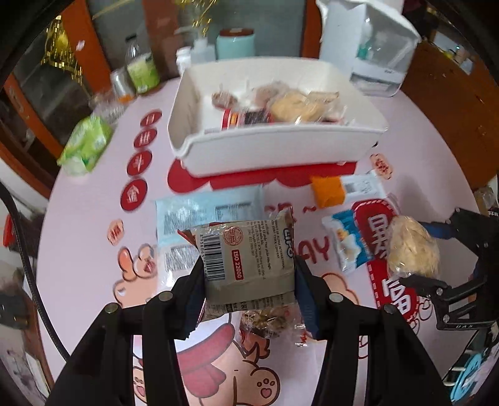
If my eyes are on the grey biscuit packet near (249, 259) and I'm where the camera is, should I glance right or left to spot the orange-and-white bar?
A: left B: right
B: right
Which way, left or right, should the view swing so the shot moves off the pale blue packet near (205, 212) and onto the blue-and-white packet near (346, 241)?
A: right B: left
A: right
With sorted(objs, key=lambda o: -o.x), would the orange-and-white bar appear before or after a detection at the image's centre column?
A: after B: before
B: before
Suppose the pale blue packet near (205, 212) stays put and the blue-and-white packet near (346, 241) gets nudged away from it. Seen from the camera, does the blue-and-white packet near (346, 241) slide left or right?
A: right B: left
A: right
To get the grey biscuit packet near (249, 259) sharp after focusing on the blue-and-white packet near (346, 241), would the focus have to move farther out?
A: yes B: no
B: no
